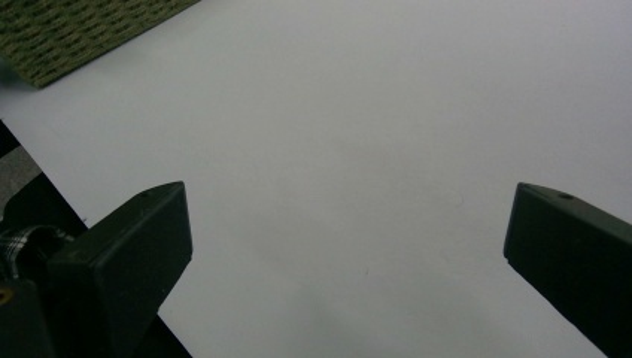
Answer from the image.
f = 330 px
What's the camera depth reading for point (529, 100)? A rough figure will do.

Looks like 26 cm.

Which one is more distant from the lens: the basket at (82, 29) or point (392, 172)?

The more distant is the basket at (82, 29).

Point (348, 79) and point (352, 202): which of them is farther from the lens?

Point (348, 79).

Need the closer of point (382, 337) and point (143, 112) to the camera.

Point (382, 337) is in front.

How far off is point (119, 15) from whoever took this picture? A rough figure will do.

It's about 38 cm away.

